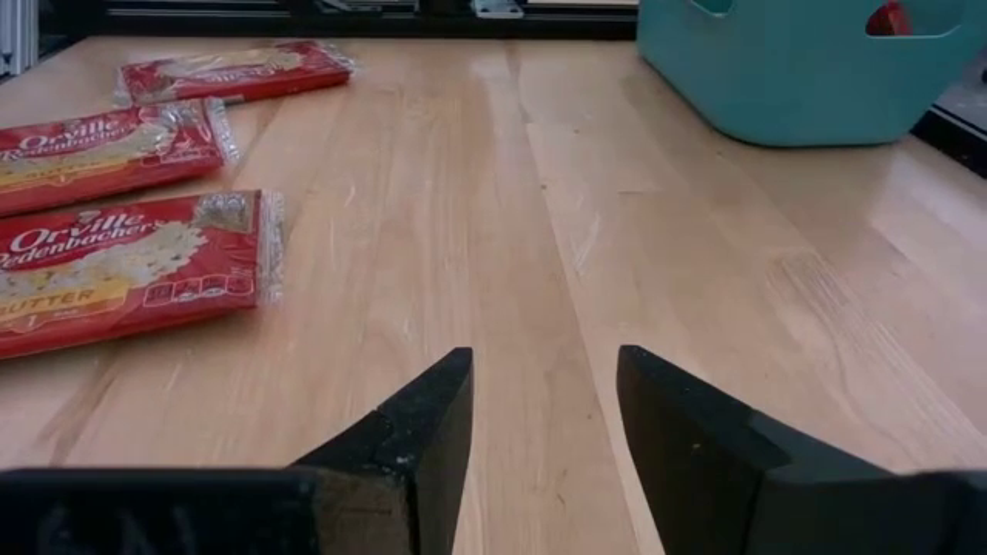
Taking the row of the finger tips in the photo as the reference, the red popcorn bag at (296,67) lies above it.
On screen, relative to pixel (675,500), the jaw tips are higher.
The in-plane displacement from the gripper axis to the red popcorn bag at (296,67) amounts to 17.8 cm to the left and 7.7 cm up.
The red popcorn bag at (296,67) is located 40.2 cm from the end effector's fingertips.
